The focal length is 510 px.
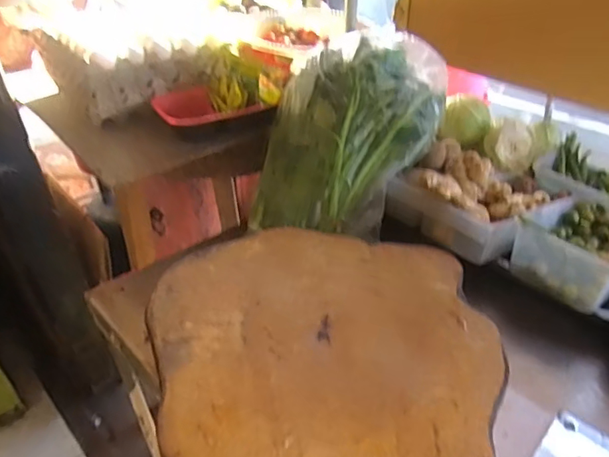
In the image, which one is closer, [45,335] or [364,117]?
[364,117]

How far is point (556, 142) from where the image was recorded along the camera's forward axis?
0.93 m

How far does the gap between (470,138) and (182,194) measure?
2.525ft

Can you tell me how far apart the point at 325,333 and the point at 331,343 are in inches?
0.68

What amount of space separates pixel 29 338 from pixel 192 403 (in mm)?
994

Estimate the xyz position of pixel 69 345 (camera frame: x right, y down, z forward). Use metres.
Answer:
(-0.599, 0.301, 1.336)

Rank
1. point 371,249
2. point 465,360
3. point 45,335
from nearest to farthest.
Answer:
point 465,360 → point 371,249 → point 45,335

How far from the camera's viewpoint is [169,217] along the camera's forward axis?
1.37 meters

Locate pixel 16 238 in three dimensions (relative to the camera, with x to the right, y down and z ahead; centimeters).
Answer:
(-64.1, 2.2, 118.1)

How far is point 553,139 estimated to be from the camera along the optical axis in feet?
3.03

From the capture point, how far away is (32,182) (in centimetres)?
113.5

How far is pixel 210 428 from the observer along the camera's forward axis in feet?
1.54

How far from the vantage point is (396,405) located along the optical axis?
0.49 m

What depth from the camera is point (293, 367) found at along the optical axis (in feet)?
1.73

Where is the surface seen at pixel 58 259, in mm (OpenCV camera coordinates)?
(-589, 75, 1262)

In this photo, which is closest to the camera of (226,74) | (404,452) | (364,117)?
(404,452)

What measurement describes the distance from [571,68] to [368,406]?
1.42m

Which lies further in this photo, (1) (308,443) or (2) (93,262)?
(2) (93,262)

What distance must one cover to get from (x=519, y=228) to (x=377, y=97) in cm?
29.2

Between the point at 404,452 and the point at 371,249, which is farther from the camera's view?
the point at 371,249

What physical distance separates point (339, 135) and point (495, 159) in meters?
0.34

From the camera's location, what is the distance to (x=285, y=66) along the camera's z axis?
91.1 centimetres

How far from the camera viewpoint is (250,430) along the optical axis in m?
0.47
